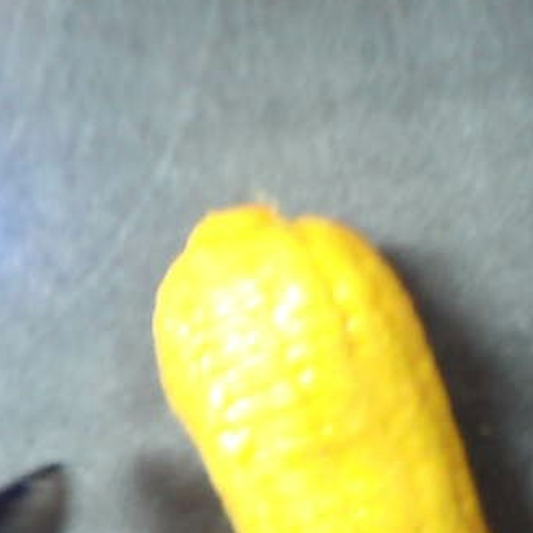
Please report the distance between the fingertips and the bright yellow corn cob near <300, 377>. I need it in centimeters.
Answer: ~3.3 cm
